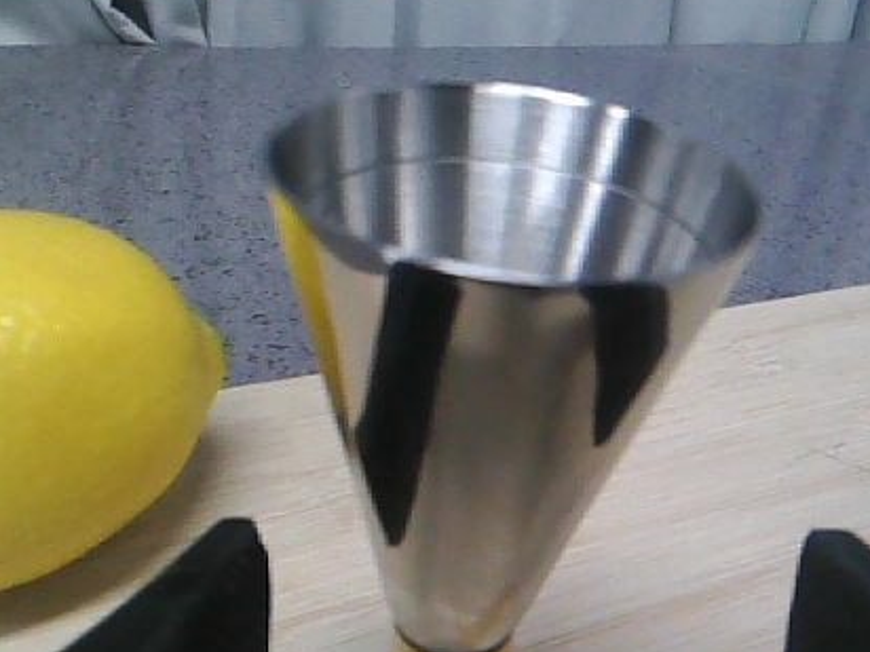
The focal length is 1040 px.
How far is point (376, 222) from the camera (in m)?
0.10
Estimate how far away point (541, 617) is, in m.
0.21
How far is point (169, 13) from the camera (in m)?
0.52
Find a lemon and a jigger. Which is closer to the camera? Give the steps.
Lemon: pixel (43, 374), depth ≈ 16.7 cm
Jigger: pixel (512, 252), depth ≈ 11.2 cm
Comparison: 11.2 < 16.7
Answer: jigger
